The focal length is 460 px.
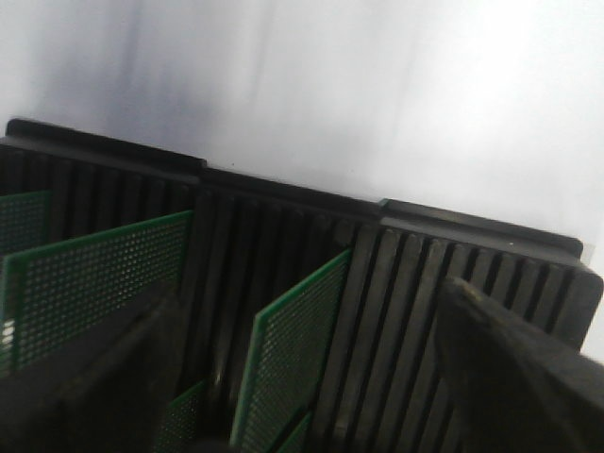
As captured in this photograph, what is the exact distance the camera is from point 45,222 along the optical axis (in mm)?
186

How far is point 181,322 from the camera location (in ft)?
0.36

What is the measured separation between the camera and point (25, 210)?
17.8cm

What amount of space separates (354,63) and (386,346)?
0.12 metres

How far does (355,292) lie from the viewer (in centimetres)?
18.7

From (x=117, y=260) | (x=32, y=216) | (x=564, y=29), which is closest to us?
(x=117, y=260)

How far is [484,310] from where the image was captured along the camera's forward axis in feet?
0.30

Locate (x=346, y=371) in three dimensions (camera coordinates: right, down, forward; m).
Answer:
(0.019, 0.070, 0.196)

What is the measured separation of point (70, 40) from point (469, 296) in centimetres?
20.6

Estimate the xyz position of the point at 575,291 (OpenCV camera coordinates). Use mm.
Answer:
(106, 33, 182)

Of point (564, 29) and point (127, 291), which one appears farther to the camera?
point (564, 29)

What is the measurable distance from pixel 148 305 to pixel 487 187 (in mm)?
169

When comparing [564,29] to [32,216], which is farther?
[564,29]

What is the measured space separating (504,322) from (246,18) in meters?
0.17

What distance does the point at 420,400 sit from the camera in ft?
0.64

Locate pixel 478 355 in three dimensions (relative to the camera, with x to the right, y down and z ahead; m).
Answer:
(0.034, 0.029, 0.090)

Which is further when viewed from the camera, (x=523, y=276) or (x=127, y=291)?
(x=523, y=276)

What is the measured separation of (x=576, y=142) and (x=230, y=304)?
6.66 inches

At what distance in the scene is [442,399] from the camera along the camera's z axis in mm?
195

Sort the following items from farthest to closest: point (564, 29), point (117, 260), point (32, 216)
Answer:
1. point (564, 29)
2. point (32, 216)
3. point (117, 260)

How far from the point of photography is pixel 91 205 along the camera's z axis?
0.609 feet

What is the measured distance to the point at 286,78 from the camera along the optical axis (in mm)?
212

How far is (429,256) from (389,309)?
1.07 inches
